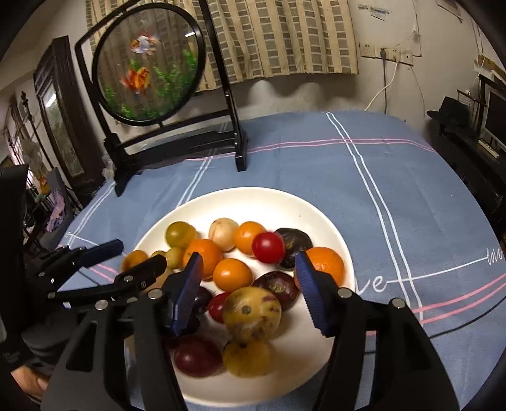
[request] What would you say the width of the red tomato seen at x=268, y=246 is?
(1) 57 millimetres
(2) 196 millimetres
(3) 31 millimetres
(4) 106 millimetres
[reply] (3)
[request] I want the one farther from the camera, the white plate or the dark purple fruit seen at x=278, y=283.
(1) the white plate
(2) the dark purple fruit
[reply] (2)
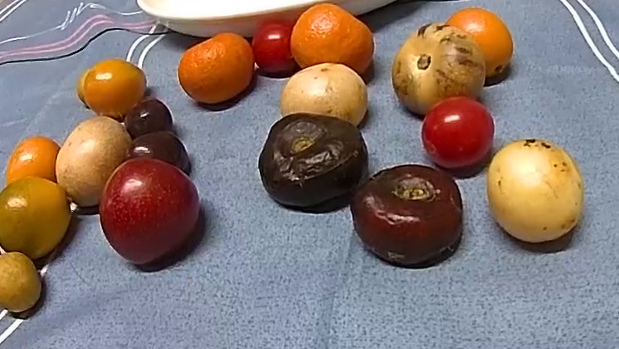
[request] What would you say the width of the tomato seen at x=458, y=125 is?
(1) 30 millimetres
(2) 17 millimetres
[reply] (1)
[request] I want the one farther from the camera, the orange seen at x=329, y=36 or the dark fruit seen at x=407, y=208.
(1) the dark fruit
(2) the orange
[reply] (2)
